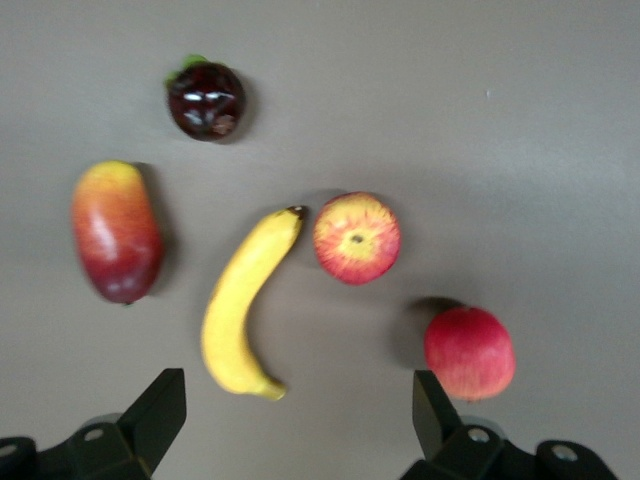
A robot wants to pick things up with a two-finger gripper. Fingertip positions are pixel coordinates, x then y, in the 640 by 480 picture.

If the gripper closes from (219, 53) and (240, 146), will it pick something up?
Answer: Yes

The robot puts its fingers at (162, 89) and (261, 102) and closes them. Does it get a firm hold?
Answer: Yes

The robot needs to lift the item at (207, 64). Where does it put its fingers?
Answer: [[193, 151], [233, 56]]

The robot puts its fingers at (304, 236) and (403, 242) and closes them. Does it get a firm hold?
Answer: Yes

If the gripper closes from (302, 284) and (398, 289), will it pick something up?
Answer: No

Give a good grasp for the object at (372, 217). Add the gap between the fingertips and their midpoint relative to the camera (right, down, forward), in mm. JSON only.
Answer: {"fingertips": [[305, 254], [405, 215]], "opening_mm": 90, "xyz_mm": [26, -8, 324]}

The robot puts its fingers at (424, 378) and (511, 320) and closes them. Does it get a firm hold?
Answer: Yes

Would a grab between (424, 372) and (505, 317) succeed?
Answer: Yes

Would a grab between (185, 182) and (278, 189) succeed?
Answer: No

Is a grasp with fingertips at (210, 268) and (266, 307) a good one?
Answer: Yes

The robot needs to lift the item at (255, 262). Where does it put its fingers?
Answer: [[202, 299], [266, 306]]

